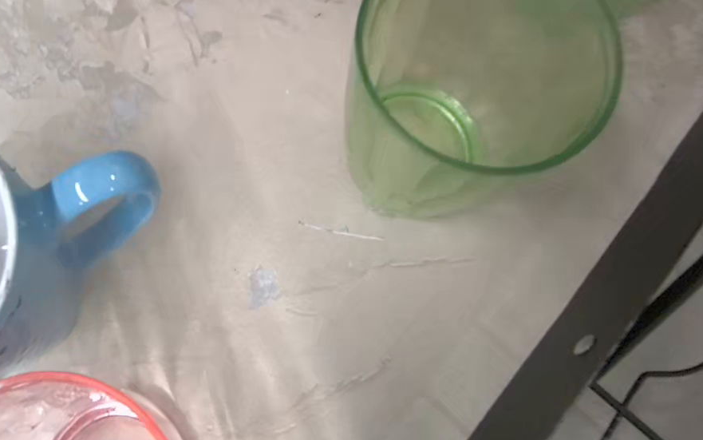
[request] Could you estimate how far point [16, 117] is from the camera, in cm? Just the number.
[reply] 24.3
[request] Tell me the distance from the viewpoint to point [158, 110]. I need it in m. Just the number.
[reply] 0.258
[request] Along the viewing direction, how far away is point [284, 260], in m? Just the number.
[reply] 0.252
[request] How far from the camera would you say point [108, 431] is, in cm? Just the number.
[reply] 21.4
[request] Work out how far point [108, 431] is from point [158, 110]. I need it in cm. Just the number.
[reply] 14.4
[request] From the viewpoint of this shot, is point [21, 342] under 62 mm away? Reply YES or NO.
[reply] NO
